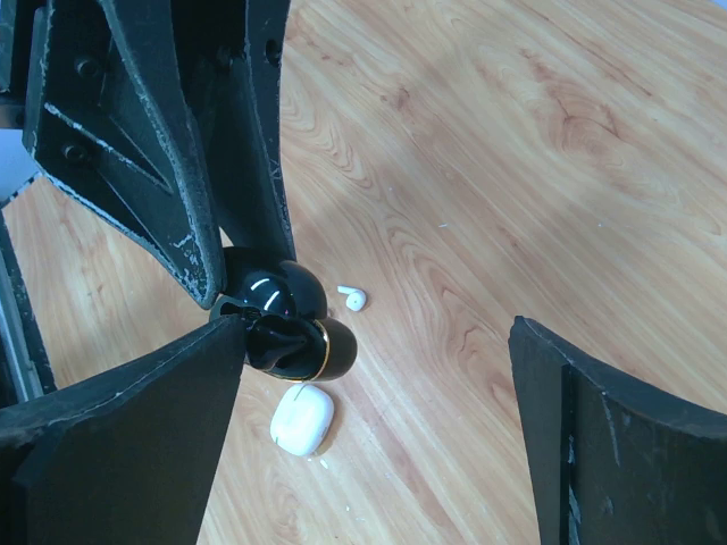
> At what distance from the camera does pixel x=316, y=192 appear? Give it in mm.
480
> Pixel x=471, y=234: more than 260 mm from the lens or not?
Yes.
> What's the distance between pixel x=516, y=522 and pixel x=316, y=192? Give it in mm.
329
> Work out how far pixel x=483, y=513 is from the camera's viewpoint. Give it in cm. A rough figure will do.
34
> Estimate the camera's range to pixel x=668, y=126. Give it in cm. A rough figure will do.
37
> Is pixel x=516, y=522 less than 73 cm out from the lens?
Yes.
